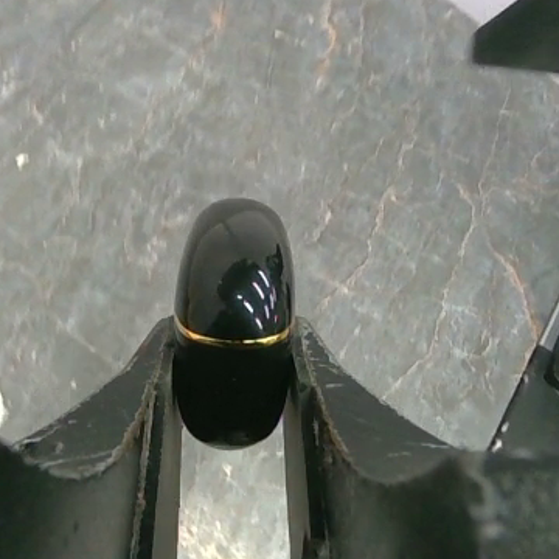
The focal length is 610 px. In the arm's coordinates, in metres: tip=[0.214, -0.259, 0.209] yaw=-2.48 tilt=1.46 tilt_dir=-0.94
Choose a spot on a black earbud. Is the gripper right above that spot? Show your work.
Black earbud: pixel (233, 300)
Going straight down, the gripper lands at: (238, 331)
Gap right in the image: about -0.011 m
Gap up in the image: about -0.012 m, ignoring height (the point only appears above the landing spot because of the viewpoint)
Image right, in the arm's axes = (cos(yaw), sin(yaw)) = (cos(-2.48), sin(-2.48)) = (-0.789, -0.614)
Image up, in the arm's axes = (-sin(yaw), cos(yaw)) = (0.614, -0.789)
Move = gap right * image right + gap up * image up = -0.011 * (-0.789, -0.614) + (-0.012) * (0.614, -0.789) = (0.001, 0.016) m
Goal = tip + move = (0.214, -0.259) + (0.001, 0.016) = (0.215, -0.243) m
Length of the move = sqrt(0.001^2 + 0.016^2) = 0.016 m
Lined up (within 0.02 m)? 0.016 < 0.02, so yes
